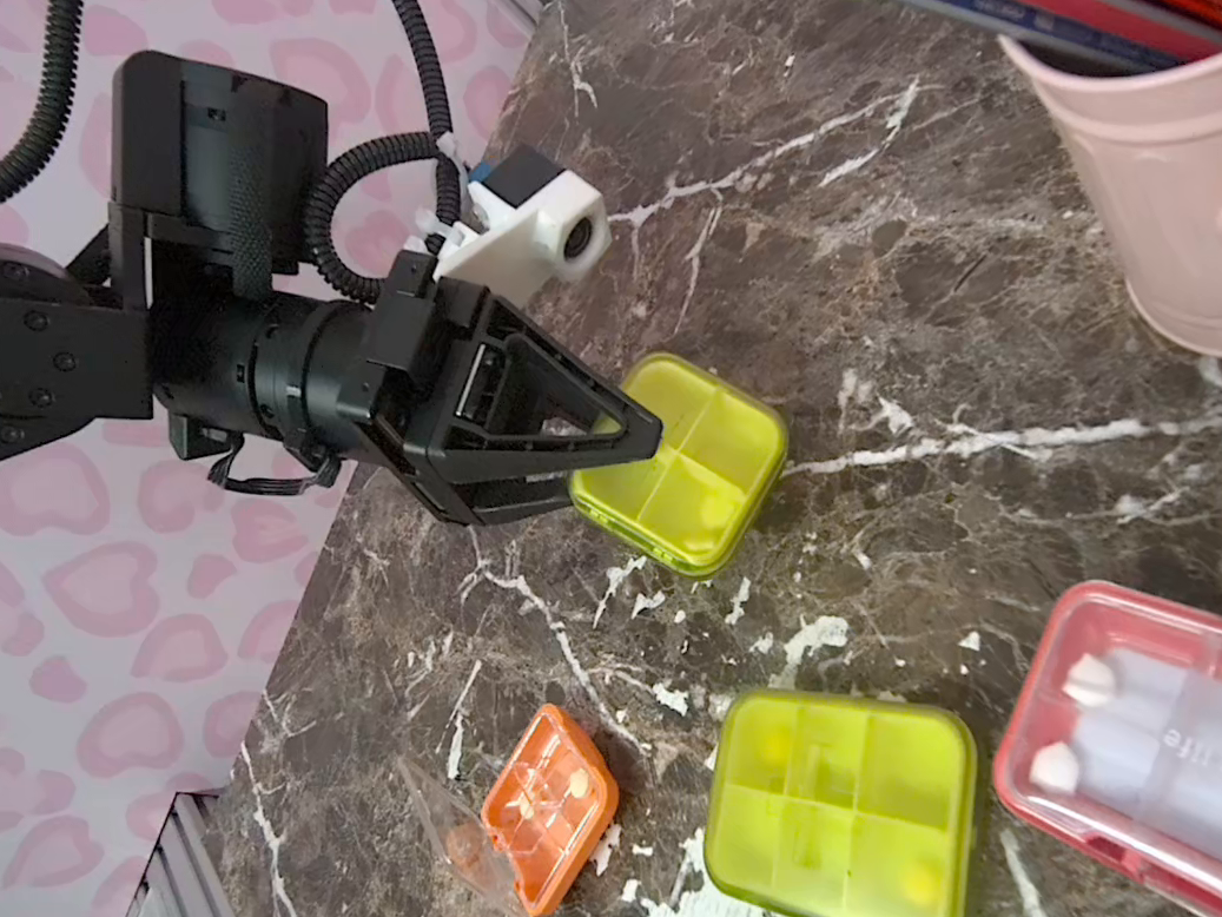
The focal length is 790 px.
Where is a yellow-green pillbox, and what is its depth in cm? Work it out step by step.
Pixel: (704, 479)
Edge pixels: (633, 546), (727, 383)
Apparent size = √((727 - 633)² + (546 - 383)²) = 188 px
True size ≈ 7.1 cm
Depth = focal length · true size / apparent size = 790 · 7.1 / 188 = 29.8 cm
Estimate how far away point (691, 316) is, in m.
0.42
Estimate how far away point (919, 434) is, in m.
0.31
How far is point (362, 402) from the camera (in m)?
0.26
